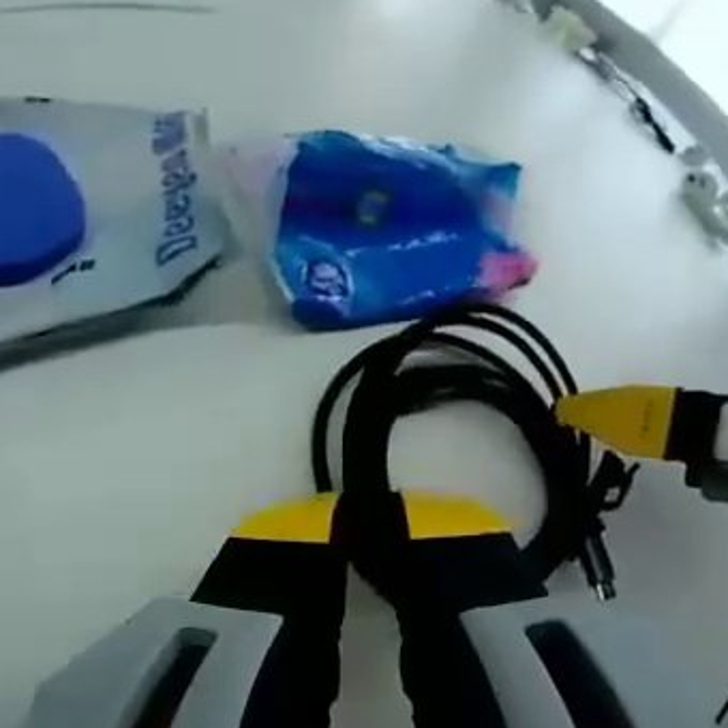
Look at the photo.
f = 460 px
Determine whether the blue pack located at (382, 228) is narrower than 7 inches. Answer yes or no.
Yes.

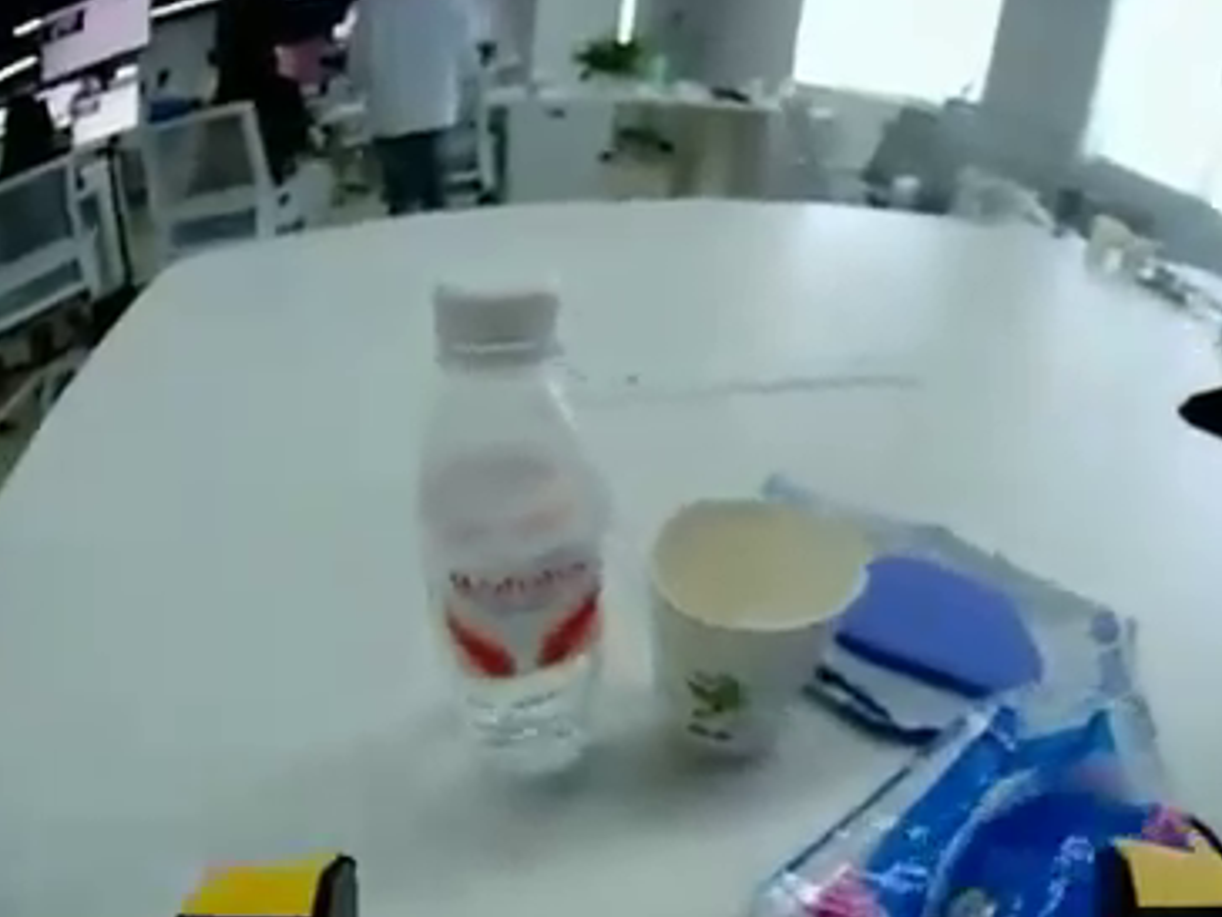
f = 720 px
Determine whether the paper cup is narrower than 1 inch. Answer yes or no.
No.

